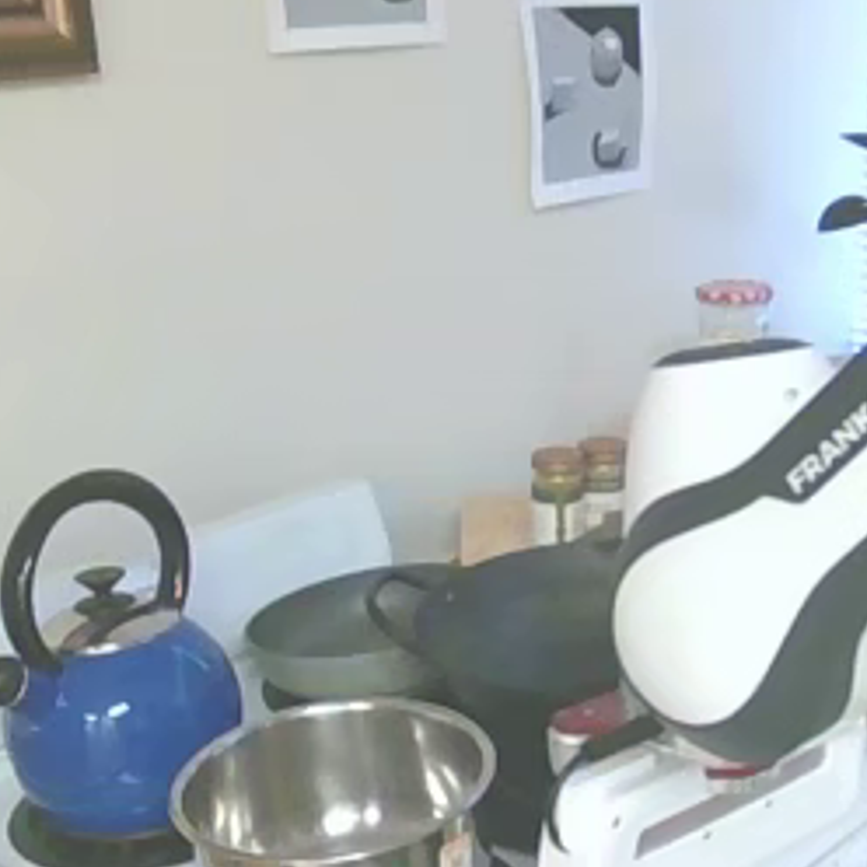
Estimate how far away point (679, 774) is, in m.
0.606
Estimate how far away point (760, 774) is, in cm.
62.0
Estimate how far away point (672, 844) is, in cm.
61.4
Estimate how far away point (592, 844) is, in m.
0.582
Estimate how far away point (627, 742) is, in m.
0.597
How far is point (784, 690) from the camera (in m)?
0.450
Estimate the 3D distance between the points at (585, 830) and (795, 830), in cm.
14.6
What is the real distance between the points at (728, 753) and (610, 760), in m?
0.117
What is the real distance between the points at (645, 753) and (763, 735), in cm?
14.7
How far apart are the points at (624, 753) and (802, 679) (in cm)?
16.4
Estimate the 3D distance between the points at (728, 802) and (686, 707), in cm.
18.2
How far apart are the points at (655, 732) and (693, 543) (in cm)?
16.5
